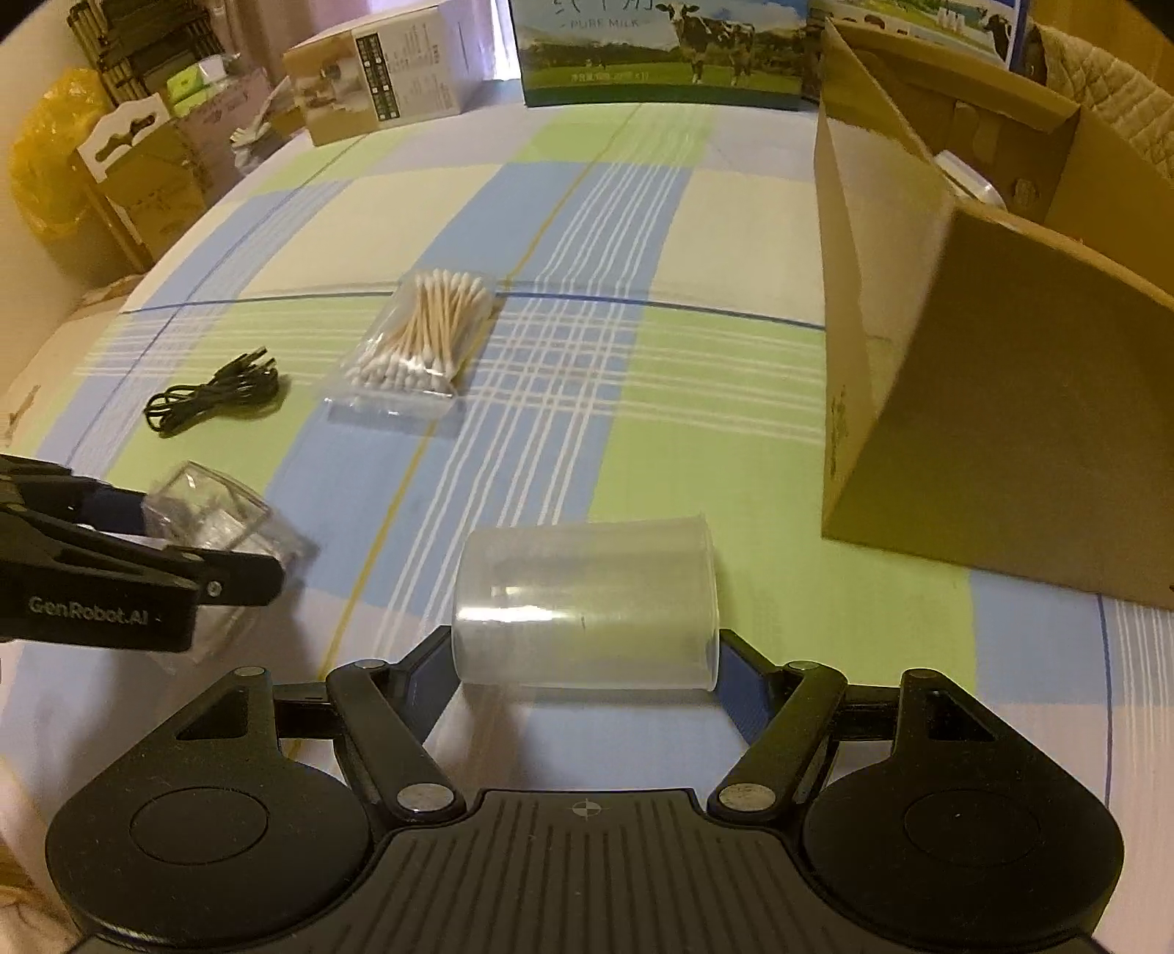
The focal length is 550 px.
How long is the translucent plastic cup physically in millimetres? 64mm.
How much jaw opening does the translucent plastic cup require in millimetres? 43mm.
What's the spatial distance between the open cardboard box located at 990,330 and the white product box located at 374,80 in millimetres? 594mm.
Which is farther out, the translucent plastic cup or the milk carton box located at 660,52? The milk carton box.
